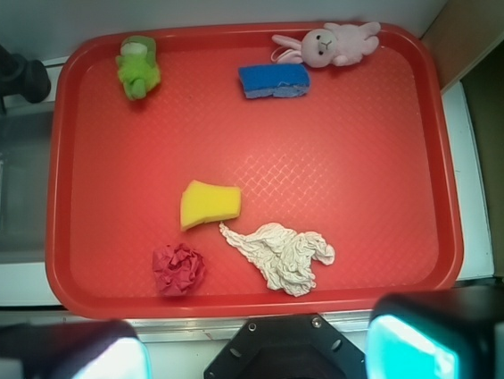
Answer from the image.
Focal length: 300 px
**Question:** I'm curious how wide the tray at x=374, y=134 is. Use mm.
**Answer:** Somewhere near 417 millimetres.

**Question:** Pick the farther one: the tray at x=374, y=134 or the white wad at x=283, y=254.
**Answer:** The tray lies farther out.

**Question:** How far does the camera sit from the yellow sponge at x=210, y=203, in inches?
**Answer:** The yellow sponge at x=210, y=203 sits about 10.5 inches away.

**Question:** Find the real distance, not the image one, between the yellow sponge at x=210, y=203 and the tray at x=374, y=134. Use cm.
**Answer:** It's about 19.3 centimetres.

